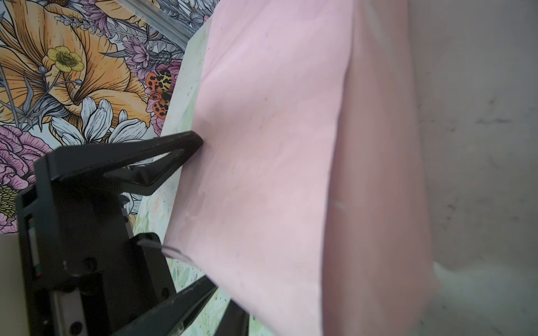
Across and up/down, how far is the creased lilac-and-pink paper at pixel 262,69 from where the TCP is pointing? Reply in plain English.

Needs 1 mm right and 90 mm up to point at the creased lilac-and-pink paper at pixel 262,69.

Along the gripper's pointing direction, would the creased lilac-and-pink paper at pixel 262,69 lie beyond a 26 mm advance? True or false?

True

